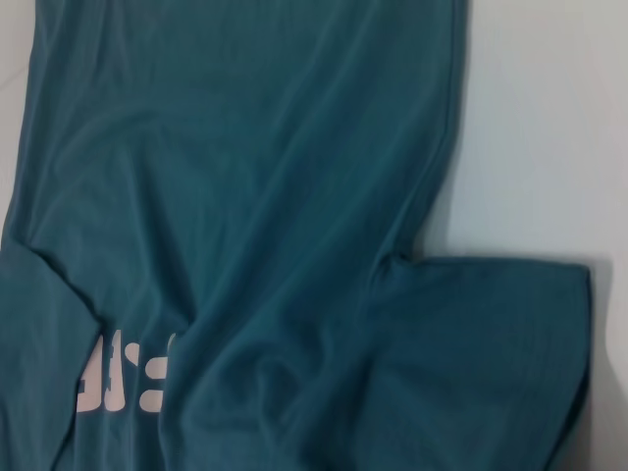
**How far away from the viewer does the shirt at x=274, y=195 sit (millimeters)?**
319

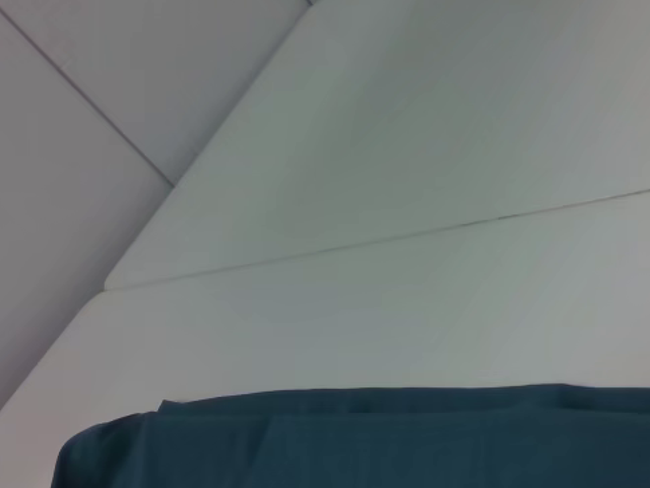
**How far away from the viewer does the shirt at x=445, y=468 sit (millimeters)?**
423

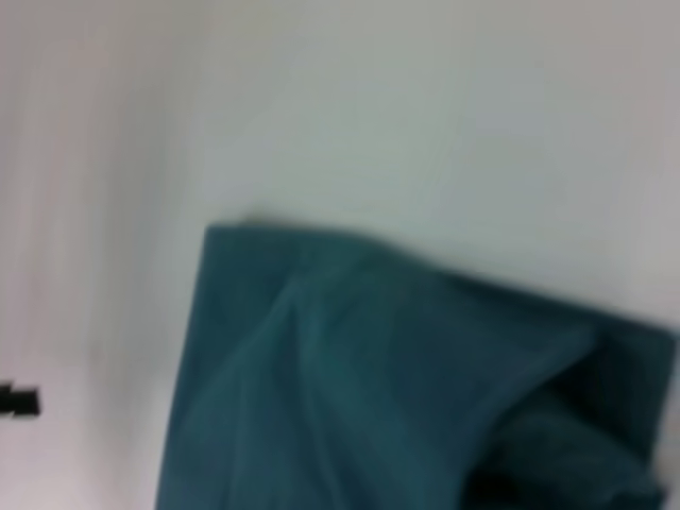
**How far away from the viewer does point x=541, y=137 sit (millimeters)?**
275

